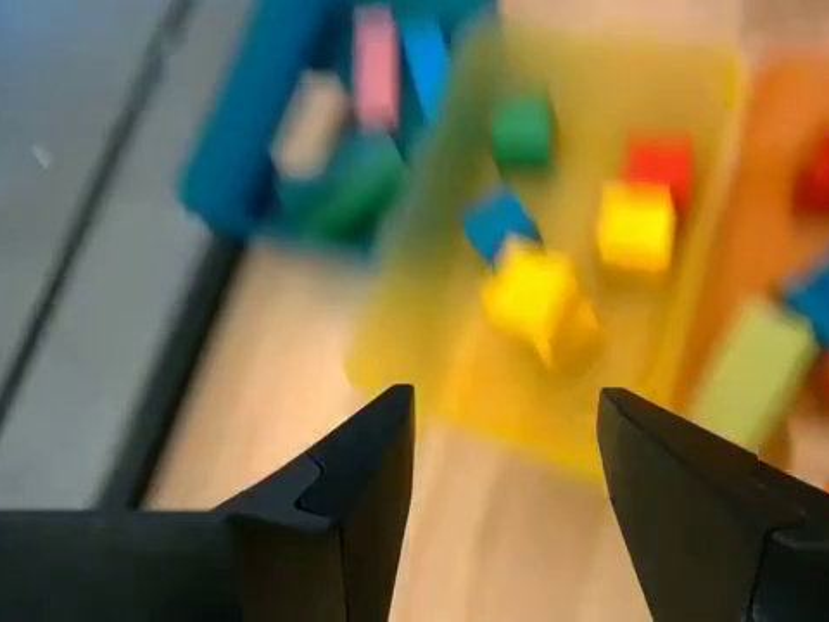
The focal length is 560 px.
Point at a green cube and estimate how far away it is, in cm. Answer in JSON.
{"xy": [524, 130], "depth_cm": 28.5}
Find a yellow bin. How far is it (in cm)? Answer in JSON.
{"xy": [631, 85], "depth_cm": 26.3}
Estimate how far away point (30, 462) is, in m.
1.415
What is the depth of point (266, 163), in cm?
33.8
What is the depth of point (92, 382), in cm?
142.1
